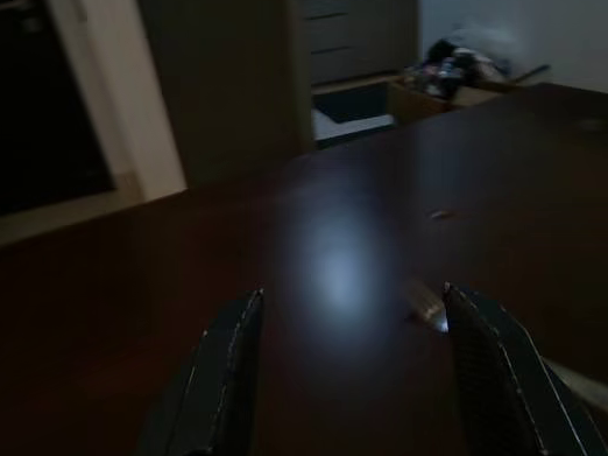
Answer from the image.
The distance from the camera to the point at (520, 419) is 7.0 cm.
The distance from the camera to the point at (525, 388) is 7.4 cm.
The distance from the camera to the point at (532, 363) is 7.9 cm.
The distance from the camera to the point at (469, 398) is 9.1 cm.
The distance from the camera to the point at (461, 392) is 9.9 cm.
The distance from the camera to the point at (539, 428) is 6.8 cm.
